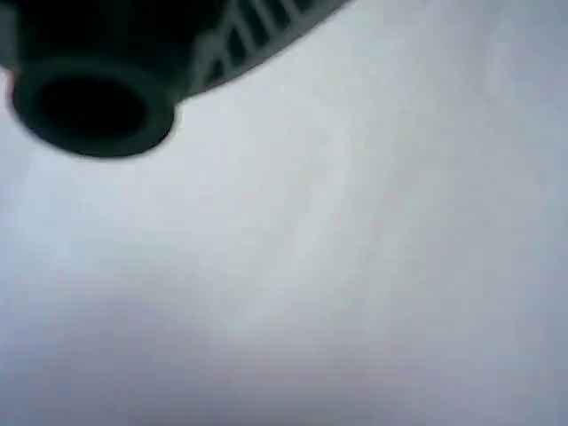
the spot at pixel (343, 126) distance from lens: 6.9 inches
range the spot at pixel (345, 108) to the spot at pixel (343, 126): 0.3 inches
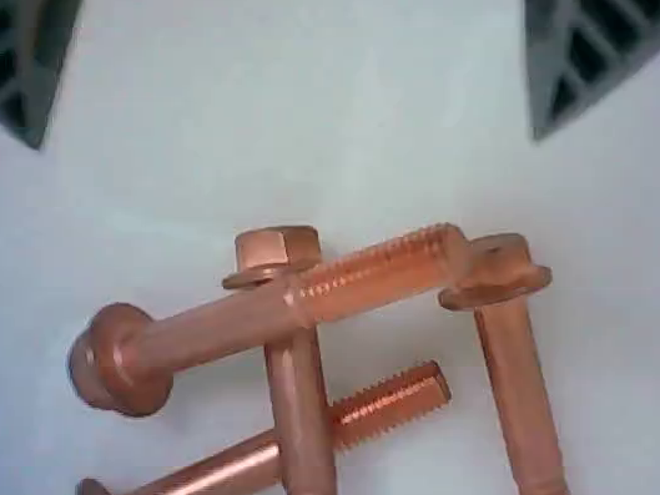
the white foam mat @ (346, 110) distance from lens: 8.8 inches
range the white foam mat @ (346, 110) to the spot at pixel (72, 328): 5.4 inches
